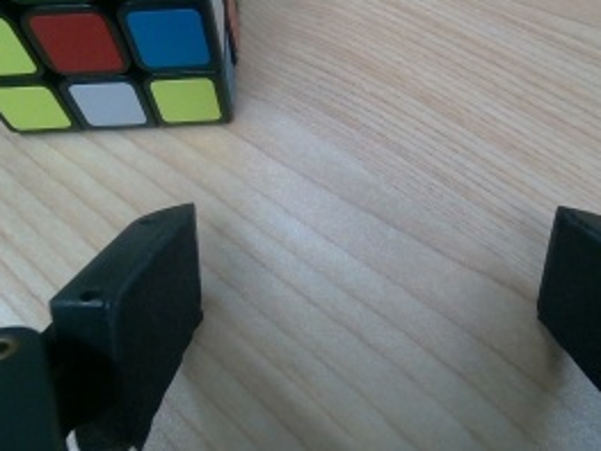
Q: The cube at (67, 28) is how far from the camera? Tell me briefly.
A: The cube at (67, 28) has a depth from the camera of 3.9 in.
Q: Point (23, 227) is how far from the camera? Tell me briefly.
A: Point (23, 227) has a depth from the camera of 4.6 in.
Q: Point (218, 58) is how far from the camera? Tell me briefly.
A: Point (218, 58) has a depth from the camera of 4.2 in.
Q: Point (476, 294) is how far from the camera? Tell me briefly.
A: Point (476, 294) has a depth from the camera of 4.1 in.
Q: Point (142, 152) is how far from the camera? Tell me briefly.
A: Point (142, 152) has a depth from the camera of 4.9 in.
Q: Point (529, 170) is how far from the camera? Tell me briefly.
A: Point (529, 170) has a depth from the camera of 4.6 in.
